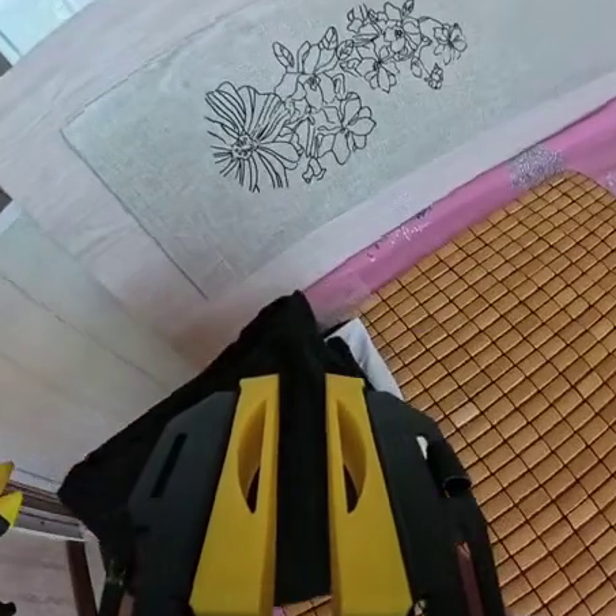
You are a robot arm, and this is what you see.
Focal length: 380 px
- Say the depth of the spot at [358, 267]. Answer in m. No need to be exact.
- The spot at [358, 267] sits about 0.63 m away.
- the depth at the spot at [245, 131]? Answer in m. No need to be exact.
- That's 0.45 m.
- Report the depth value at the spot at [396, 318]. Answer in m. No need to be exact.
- I'd estimate 0.55 m.
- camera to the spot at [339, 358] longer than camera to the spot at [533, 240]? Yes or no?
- No
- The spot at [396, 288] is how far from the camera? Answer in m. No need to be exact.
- I'd say 0.58 m.
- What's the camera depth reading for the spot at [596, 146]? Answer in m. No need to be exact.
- The depth is 0.61 m.
